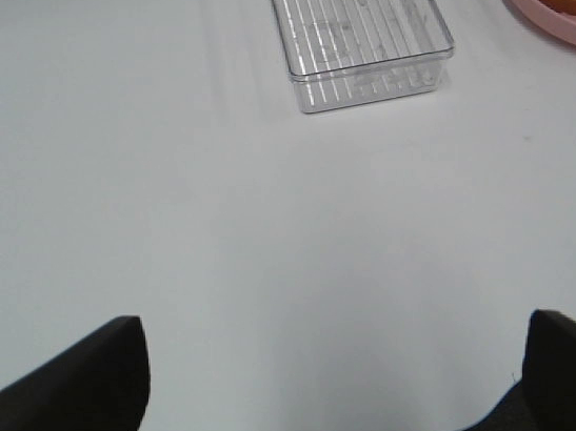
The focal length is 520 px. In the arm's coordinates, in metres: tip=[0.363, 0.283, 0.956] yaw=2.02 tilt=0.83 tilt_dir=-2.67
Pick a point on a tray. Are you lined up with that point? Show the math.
Tray: pixel (361, 42)
Going straight down, the gripper lands at: (334, 428)
Error right in the picture ≈ 0.024 m
Error up in the picture ≈ 0.328 m
Picture right, in the arm's axes = (cos(yaw), sin(yaw)) = (cos(2.02), sin(2.02)) = (-0.434, 0.901)
Picture up, in the arm's axes = (-sin(yaw), cos(yaw)) = (-0.901, -0.434)
Move = error right × picture right + error up × picture up = 0.024 × (-0.434, 0.901) + 0.328 × (-0.901, -0.434) = (-0.306, -0.121) m
Goal = tip + move = (0.363, 0.283) + (-0.306, -0.121) = (0.057, 0.162) m
Distance to move = √((-0.306)² + (-0.121)²) = 0.329 m
Lined up (within 0.02 m)? 0.329 ≥ 0.02, so no
